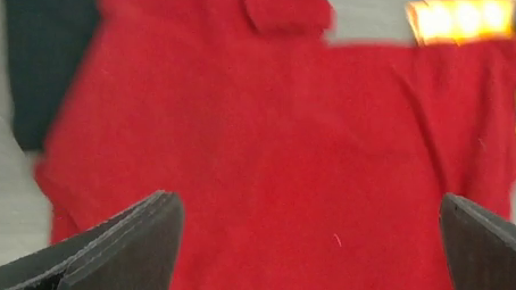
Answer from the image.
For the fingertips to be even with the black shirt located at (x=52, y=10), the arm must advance 8.0 in.
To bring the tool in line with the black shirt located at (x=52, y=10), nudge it left.
